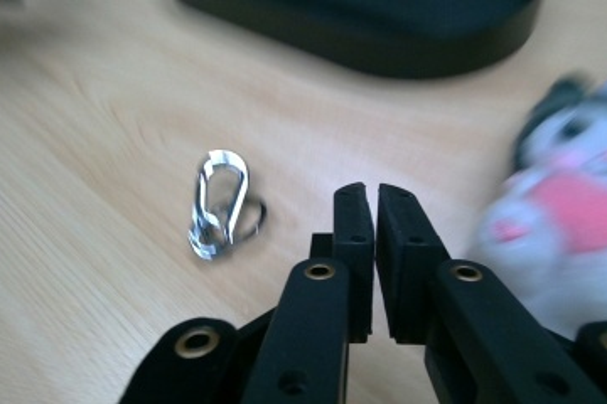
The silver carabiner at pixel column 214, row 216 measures 3.1 cm across.
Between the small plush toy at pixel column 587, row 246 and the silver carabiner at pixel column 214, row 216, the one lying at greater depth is the silver carabiner.
